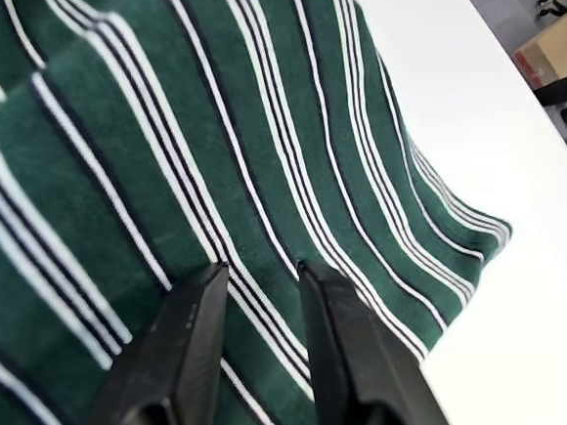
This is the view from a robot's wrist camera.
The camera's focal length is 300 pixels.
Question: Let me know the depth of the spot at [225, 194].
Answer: About 10.6 cm.

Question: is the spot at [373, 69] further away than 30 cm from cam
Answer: No.

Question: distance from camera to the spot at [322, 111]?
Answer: About 13.6 cm.

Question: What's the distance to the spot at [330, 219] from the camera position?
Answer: About 13.0 cm.

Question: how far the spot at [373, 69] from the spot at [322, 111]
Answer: About 4.1 cm.

